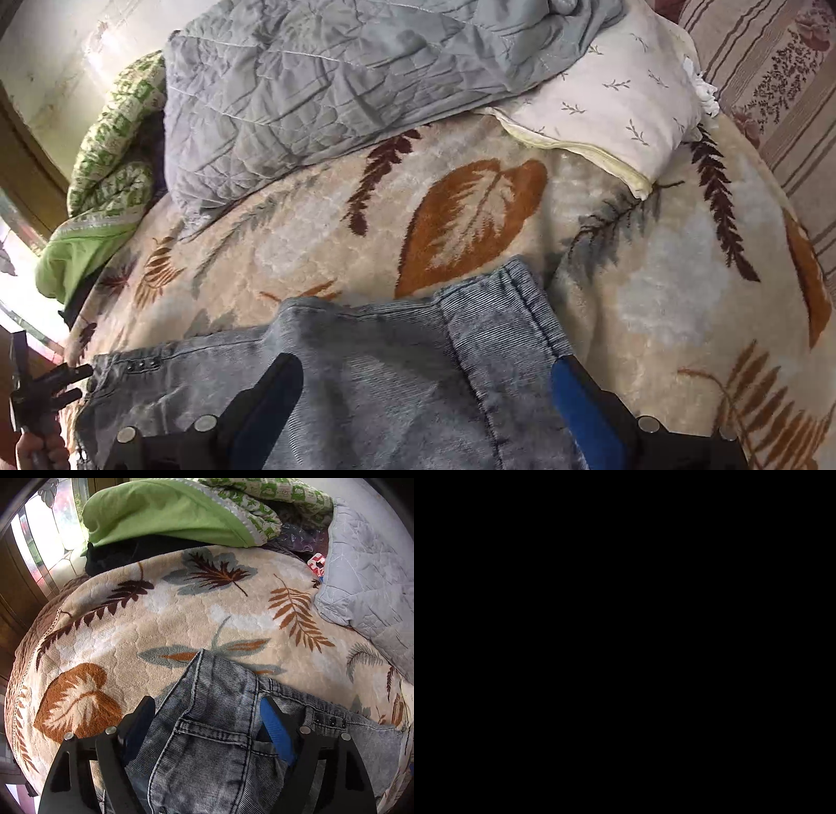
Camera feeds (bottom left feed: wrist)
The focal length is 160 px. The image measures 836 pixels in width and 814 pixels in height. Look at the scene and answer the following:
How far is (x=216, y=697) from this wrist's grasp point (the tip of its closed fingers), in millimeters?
19

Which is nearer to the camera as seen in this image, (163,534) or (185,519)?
(185,519)

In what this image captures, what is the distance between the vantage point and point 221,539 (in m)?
0.239

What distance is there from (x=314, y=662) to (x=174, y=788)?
0.240 metres

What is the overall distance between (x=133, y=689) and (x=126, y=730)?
9.9 centimetres

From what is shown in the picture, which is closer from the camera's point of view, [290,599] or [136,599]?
[136,599]

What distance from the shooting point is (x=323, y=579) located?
0.251 metres

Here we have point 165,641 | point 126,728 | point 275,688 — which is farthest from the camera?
point 165,641

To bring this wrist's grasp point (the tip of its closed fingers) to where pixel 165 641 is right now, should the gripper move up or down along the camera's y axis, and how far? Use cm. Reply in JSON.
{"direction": "up", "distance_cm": 5.3}

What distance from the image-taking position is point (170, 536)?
0.737 ft

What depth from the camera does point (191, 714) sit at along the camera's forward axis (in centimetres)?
13.1

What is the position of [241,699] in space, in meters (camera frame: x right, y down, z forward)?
(0.035, 0.043, 0.151)

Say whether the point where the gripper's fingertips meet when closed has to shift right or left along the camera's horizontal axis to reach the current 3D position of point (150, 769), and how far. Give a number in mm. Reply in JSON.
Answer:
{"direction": "left", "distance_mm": 44}

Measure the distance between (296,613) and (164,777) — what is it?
0.290 metres

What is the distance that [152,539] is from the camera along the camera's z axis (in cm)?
21.7

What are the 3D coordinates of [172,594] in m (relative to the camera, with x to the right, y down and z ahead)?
(-0.052, -0.097, 0.231)

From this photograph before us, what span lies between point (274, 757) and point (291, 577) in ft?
1.118

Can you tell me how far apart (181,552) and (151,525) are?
3.32 inches

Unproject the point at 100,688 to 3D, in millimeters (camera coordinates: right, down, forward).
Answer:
(-119, 37, 147)

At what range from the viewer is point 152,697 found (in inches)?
6.32

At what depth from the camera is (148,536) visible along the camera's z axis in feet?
0.706

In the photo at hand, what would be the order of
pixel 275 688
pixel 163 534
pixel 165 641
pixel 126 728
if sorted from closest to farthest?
pixel 126 728
pixel 275 688
pixel 165 641
pixel 163 534

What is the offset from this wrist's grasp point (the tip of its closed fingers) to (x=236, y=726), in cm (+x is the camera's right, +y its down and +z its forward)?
(2.7, 2.9, 0.2)

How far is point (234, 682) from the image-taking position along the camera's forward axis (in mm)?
160

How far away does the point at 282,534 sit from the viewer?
30.1 centimetres

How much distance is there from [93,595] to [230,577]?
237 mm

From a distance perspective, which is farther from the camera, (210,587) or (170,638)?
(210,587)
